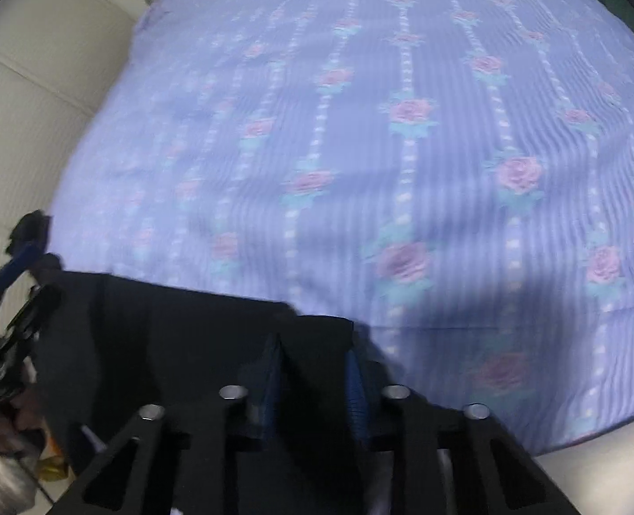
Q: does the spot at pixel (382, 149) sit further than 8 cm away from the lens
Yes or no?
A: yes
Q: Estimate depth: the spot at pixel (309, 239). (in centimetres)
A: Looks like 14.4 cm.
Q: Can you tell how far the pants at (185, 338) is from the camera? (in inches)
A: 5.8 in from the camera.
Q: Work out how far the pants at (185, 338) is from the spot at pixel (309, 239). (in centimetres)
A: roughly 9.7 cm
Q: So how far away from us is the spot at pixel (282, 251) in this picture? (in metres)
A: 0.149 m or so.
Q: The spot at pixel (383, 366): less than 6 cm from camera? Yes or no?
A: no
